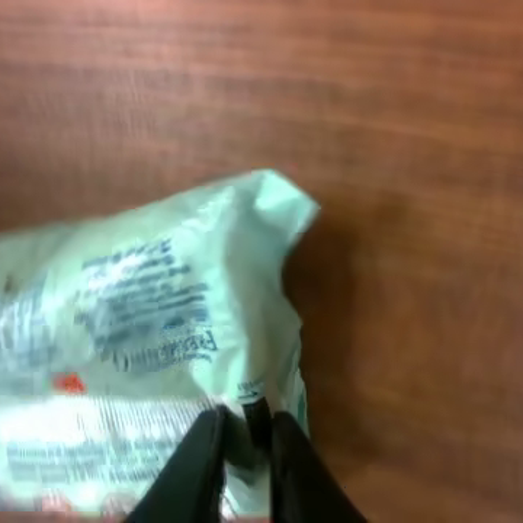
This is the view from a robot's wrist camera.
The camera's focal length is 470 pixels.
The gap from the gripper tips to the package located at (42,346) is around 2.0 inches.
